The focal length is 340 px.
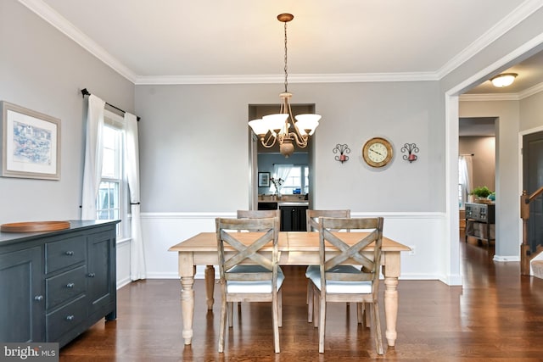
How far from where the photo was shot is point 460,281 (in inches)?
162

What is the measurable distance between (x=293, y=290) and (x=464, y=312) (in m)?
1.70

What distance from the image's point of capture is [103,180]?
3848 mm

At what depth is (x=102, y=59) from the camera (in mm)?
3709

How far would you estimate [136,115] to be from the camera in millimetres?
4551

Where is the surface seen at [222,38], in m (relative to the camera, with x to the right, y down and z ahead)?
(-0.48, -1.41, 3.38)

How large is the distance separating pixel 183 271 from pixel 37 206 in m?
1.34

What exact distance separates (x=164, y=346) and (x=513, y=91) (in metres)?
5.96

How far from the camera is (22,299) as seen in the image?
6.45 feet

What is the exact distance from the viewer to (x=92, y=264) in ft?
8.66

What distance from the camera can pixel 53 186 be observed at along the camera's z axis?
2932mm

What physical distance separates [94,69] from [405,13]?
3087mm

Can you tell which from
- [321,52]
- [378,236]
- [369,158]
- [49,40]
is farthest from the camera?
[369,158]

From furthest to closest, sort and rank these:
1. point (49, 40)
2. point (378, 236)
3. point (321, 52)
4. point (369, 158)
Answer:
point (369, 158) > point (321, 52) > point (49, 40) > point (378, 236)

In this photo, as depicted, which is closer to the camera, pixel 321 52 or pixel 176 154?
pixel 321 52

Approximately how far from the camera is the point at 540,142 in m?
5.07

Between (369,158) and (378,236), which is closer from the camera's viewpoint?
(378,236)

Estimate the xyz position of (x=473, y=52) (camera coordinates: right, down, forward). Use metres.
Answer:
(2.12, -1.35, 3.58)

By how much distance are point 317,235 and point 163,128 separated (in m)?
2.68

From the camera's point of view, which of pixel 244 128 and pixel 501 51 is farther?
pixel 244 128

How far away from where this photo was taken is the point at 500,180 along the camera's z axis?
553 cm

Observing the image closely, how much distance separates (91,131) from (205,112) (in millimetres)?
1576

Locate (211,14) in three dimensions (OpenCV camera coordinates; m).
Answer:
(-0.51, -1.42, 2.91)
